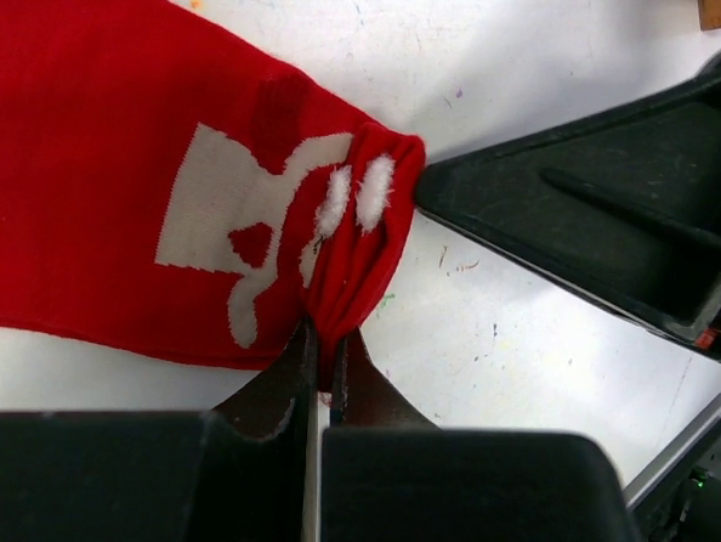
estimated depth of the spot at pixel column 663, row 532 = 0.385 m
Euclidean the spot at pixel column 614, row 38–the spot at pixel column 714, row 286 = 0.167 m
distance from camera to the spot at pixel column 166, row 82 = 0.108 m
